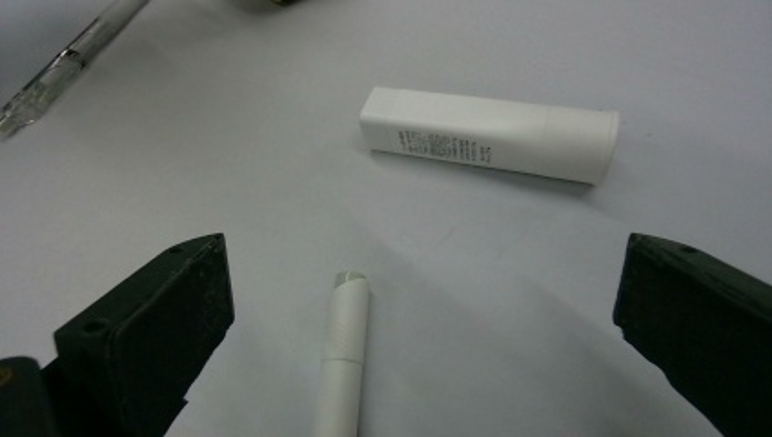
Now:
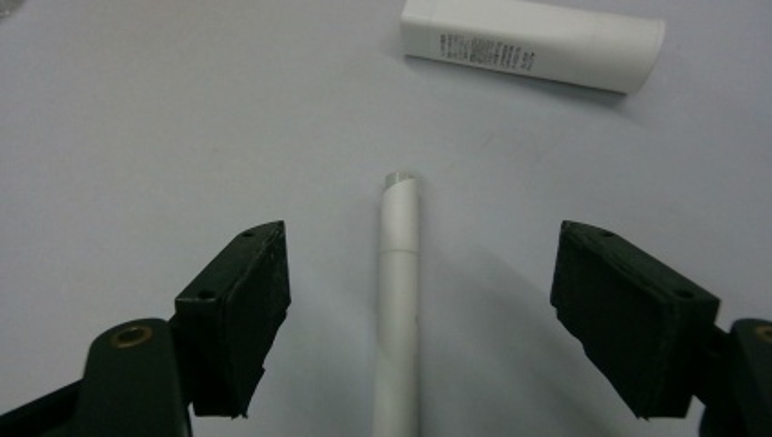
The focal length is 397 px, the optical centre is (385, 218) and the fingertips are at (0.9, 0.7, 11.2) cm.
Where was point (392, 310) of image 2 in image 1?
[326, 429]
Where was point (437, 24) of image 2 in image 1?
[394, 122]
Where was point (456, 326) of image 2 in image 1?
out of view
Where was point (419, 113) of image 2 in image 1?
[380, 207]
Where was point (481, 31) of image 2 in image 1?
[436, 128]
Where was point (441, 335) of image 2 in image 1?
out of view
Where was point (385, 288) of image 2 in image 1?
[322, 403]
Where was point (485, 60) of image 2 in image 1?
[445, 154]
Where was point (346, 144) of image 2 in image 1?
[305, 240]
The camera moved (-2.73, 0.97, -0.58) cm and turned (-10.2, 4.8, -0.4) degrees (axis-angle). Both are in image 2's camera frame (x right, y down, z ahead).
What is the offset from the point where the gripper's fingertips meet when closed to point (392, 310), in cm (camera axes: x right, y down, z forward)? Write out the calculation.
Match in image 1: (326, 429)
Lens distortion: small
With the camera's turn undone = (326, 429) rotated by (10.2, -4.8, 0.4) degrees = (296, 347)
Disparity in x = 296 - 392 = -96 px
Pixels from centre = 296 - 385 = -89 px
Depth = (focal length * move right - pixels from centre * move ahead) / disparity = (397 * (-2.73) - (-89) * (-0.58)) / (-96) = (-1083.81 - 51.62) / (-96) = -1135.43 / (-96) = 11.8 cm
Right of the camera = (x - centre x) * depth / focal length = (392 - 385) * 11.8 / 397 = 0.2 cm
Down from the camera = (y - centre y) * depth / focal length = (310 - 218) * 11.8 / 397 = 2.7 cm
Offset = (right, down, depth) - fingertips = (0.2, 2.7, 11.8) - (0.9, 0.7, 11.2) = (-0.7, 2.0, 0.6) cm
If I closed now, would that point be between the fingertips? no
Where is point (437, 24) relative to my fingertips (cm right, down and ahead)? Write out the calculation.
Match in image 1: (394, 122)
Lens distortion: small
With the camera's turn undone = (394, 122) rotated by (10.2, -4.8, 0.4) degrees = (361, 43)
Disparity in x = 361 - 437 = -76 px
Pixels from centre = 361 - 385 = -24 px
Depth = (focal length * move right - pixels from centre * move ahead) / disparity = (397 * (-2.73) - (-24) * (-0.58)) / (-76) = (-1083.81 - 13.92) / (-76) = -1097.73 / (-76) = 14.4 cm
Right of the camera = (x - centre x) * depth / focal length = (437 - 385) * 14.4 / 397 = 1.9 cm
Down from the camera = (y - centre y) * depth / focal length = (24 - 218) * 14.4 / 397 = -7.0 cm
Offset = (right, down, depth) - fingertips = (1.9, -7.0, 14.4) - (0.9, 0.7, 11.2) = (1.0, -7.7, 3.2) cm
If I closed now, would that point be between the fingertips? no
